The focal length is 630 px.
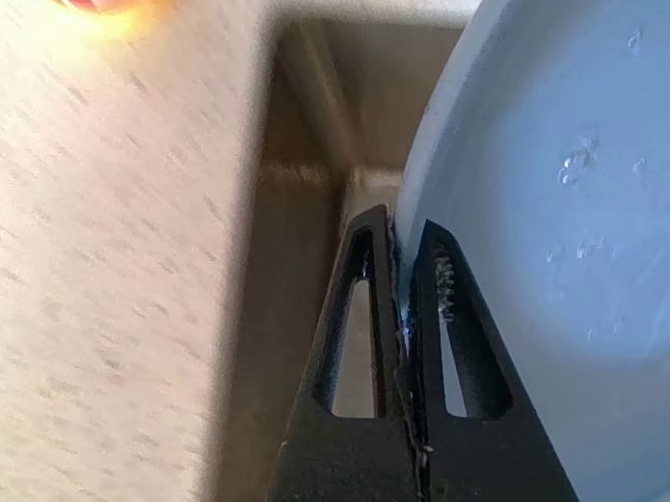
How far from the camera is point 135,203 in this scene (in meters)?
0.25

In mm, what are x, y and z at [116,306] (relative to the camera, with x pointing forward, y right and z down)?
(239, -84, 21)

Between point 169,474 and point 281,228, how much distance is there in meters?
0.11

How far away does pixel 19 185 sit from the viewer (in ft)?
0.82

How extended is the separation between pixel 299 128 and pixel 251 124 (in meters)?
0.06

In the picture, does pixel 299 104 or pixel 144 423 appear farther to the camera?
pixel 299 104

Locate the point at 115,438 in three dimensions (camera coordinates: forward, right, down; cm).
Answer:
(23.1, -8.2, 7.0)

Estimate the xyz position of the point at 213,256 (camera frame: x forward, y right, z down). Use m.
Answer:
(0.241, -0.047, 0.002)

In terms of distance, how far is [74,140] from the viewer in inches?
9.87

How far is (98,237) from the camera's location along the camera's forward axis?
0.801ft

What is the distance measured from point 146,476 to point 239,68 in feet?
0.53

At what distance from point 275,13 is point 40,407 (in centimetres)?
18.1

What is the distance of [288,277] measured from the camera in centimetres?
29.4

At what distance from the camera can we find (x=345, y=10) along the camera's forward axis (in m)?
0.26

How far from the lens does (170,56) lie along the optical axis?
25.4cm

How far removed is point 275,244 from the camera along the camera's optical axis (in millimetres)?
271

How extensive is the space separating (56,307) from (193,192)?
6.9 centimetres

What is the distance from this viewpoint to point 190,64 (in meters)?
0.25

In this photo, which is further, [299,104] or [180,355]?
[299,104]

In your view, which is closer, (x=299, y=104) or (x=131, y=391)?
(x=131, y=391)
